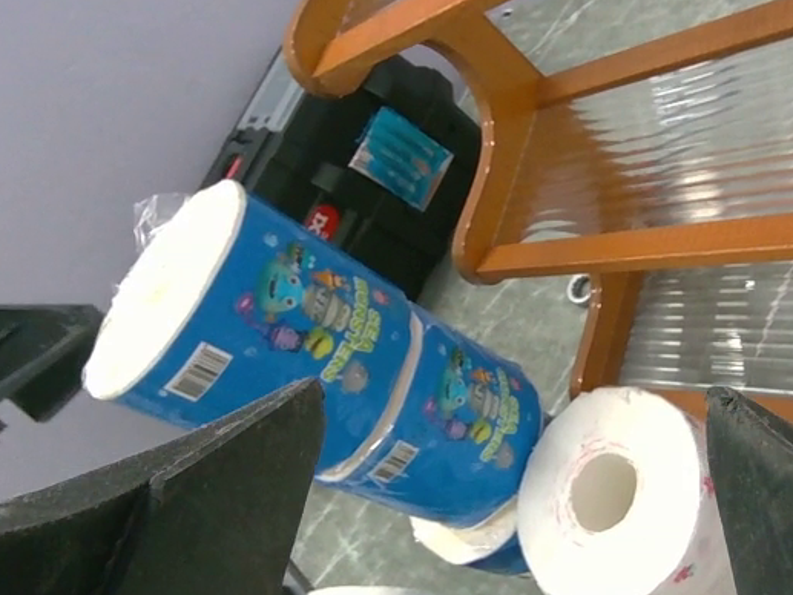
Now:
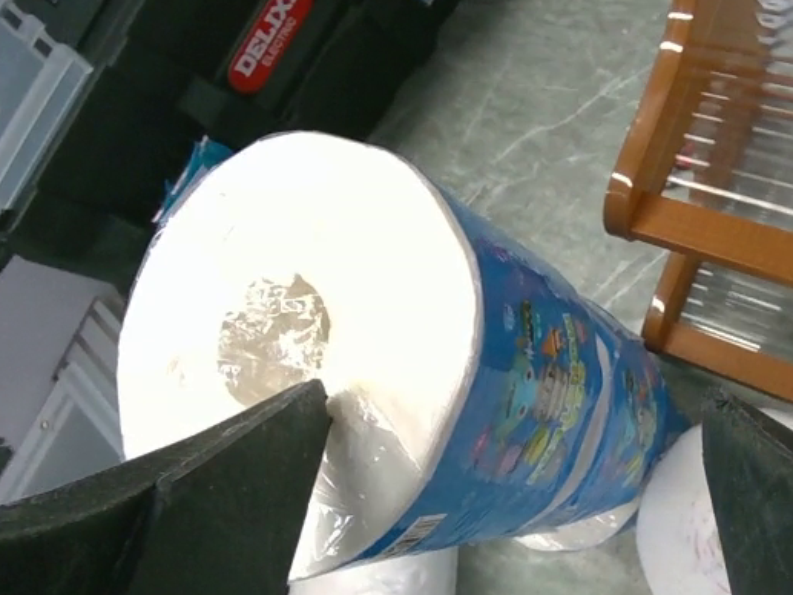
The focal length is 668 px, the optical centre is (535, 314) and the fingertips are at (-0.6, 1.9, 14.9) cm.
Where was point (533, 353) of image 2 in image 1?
[299, 272]
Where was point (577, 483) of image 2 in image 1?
[397, 412]
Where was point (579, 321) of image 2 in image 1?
[380, 292]
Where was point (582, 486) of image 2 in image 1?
[405, 418]
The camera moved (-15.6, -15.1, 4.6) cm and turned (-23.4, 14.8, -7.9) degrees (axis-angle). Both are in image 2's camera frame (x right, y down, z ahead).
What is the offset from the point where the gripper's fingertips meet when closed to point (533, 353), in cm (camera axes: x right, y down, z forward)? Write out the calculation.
Same point in image 1: (299, 272)
Lens distortion: small
Corrected for the turn = (299, 272) rotated by (23.4, -14.8, 7.9) degrees = (57, -118)
Shift in x = 57 − 533 = -476 px
Pixels from centre = 57 − 535 = -478 px
Depth = (focal length × move right − pixels from centre × move ahead) ÷ shift = (668 × (-15.6) − (-478) × 4.6) ÷ (-476) = (-10420.8 − (-2198.8)) ÷ (-476) = -8222 ÷ (-476) = 17.3 cm
Right of the camera = (x − centre x) × depth ÷ focal length = (533 − 535) × 17.3 ÷ 668 = -0.1 cm
Down from the camera = (y − centre y) × depth ÷ focal length = (353 − 314) × 17.3 ÷ 668 = 1.0 cm
Offset = (right, down, depth) − fingertips = (-0.1, 1.0, 17.3) − (-0.6, 1.9, 14.9) = (0.5, -0.9, 2.4) cm
Is that point where the fingertips would close? no
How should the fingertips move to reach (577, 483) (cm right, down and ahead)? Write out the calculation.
Same point in image 1: (397, 412)
Lens distortion: small
Corrected for the turn = (397, 412) rotated by (23.4, -14.8, 7.9) degrees = (199, 93)
Shift in y = 93 − 483 = -390 px
Pixels from centre = 93 − 314 = -221 px
Depth = (focal length × move down − pixels from centre × move ahead) ÷ shift = (668 × (-15.1) − (-221) × 4.6) ÷ (-390) = (-10086.8 − (-1016.6)) ÷ (-390) = -9070.2 ÷ (-390) = 23.3 cm
Right of the camera = (x − centre x) × depth ÷ focal length = (577 − 535) × 23.3 ÷ 668 = 1.5 cm
Down from the camera = (y − centre y) × depth ÷ focal length = (483 − 314) × 23.3 ÷ 668 = 5.9 cm
Offset = (right, down, depth) − fingertips = (1.5, 5.9, 23.3) − (-0.6, 1.9, 14.9) = (2.1, 4.0, 8.4) cm
Is that point where the fingertips would close? no
